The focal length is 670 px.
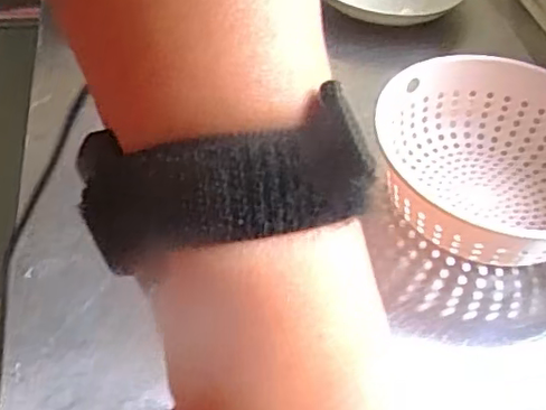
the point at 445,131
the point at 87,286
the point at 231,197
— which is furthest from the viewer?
the point at 445,131

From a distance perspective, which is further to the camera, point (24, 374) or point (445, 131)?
point (445, 131)

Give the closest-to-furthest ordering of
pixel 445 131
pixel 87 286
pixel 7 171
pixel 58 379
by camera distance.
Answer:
pixel 58 379 < pixel 87 286 < pixel 445 131 < pixel 7 171

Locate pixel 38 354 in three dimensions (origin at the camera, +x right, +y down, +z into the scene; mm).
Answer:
(-156, 99, 458)

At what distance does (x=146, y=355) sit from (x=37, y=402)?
0.07 m

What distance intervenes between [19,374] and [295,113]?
0.38m

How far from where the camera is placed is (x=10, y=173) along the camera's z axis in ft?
4.01

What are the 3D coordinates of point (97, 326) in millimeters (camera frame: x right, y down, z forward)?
(-121, 84, 472)

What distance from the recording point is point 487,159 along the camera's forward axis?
1.997 feet

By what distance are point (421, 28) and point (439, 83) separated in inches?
7.65

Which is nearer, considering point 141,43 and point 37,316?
point 141,43

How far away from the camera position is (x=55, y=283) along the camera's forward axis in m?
0.50

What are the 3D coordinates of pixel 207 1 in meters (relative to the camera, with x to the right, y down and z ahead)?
(-0.012, -0.039, 0.128)

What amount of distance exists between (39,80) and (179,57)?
542 mm

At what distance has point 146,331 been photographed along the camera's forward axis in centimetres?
46.8

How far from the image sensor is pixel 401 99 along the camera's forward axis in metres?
0.58

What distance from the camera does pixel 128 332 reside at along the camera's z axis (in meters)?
0.47

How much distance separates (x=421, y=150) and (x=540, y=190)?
0.11 m

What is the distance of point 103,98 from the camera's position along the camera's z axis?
0.14m

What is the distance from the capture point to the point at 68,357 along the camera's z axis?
1.498 ft

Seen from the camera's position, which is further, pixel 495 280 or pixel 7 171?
pixel 7 171

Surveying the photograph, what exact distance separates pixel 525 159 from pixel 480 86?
8.0 cm

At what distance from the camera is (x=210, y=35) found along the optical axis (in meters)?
0.13
